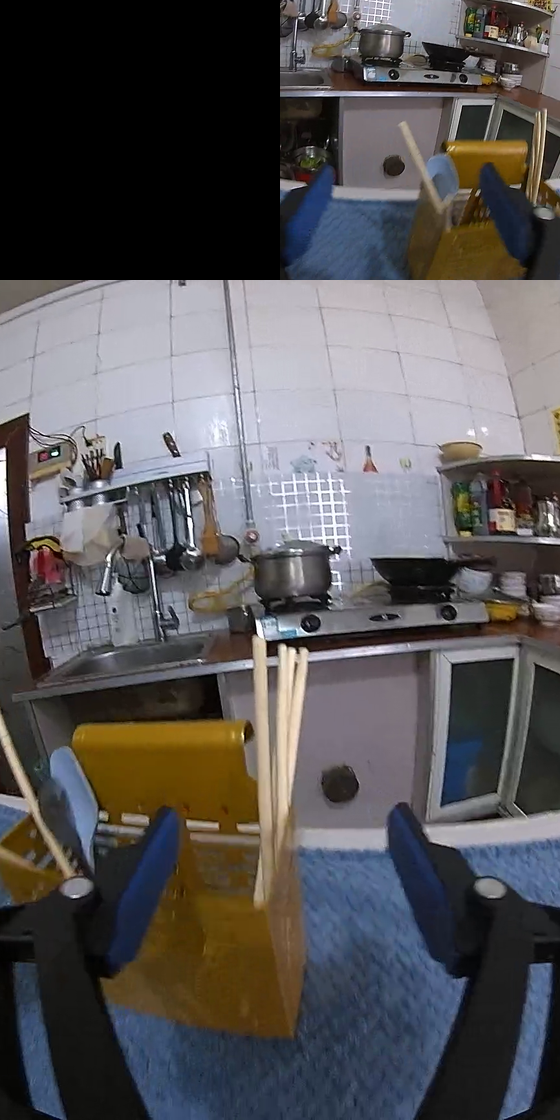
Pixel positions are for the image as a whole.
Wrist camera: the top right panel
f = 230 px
Input: will need to grip the pot at (383, 42), how wide is it
In centimeters, please. Number only.
Output: 23.5
Input: How far does the pot at (383, 42) lie from the point of view of this shot in centimeters? Number only.
Output: 113.3
Input: Give me the direct distance from the yellow utensil holder at (466, 247) to the light blue spatula at (443, 176). In centimeters, please. Number only.
Output: 7.3
